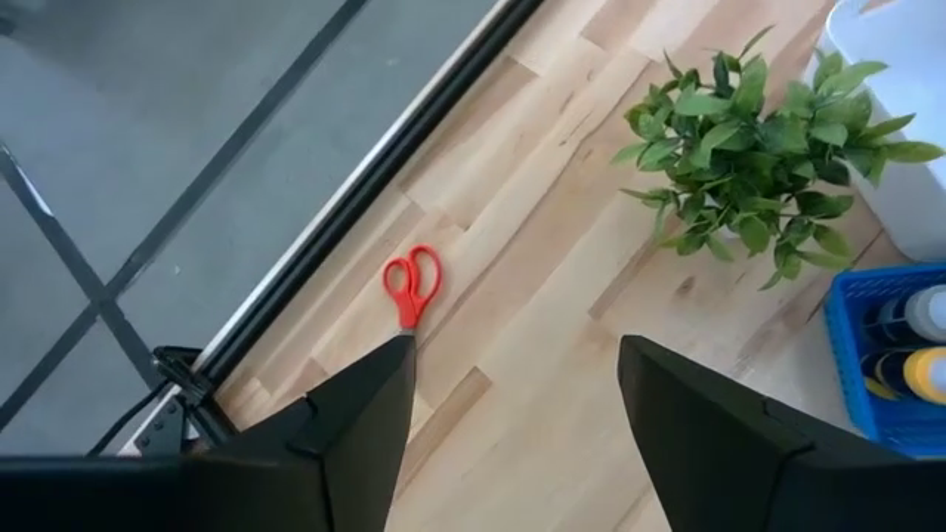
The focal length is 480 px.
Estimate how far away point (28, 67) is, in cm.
207.6
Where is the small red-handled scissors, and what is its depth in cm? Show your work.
Position in the image: (411, 302)
Endpoints: (392, 298), (440, 279)
Size in the image = √((440 − 392)² + (298 − 279)²) = 52 px
Physical size ≈ 4.8 cm
Depth = focal length × physical size / size in the image = 480 × 4.8 / 52 = 44.3 cm
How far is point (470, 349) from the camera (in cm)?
42.2
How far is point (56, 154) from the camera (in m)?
1.927
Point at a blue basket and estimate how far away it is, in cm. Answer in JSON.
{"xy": [905, 423], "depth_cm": 32.7}
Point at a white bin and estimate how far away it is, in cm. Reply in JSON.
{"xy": [895, 34], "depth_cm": 36.3}
